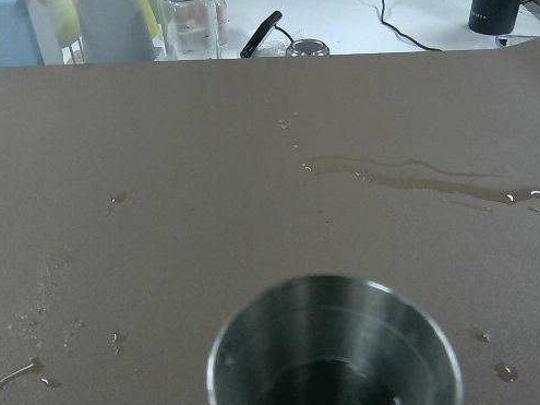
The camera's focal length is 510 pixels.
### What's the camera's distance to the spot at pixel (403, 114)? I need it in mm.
394

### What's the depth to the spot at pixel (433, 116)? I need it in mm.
390

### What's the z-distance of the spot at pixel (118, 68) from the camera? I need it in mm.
478

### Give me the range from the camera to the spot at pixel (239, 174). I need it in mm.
342

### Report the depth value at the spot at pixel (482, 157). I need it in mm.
344

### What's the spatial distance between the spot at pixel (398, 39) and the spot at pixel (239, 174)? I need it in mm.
541

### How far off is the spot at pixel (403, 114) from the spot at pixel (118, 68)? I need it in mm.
266

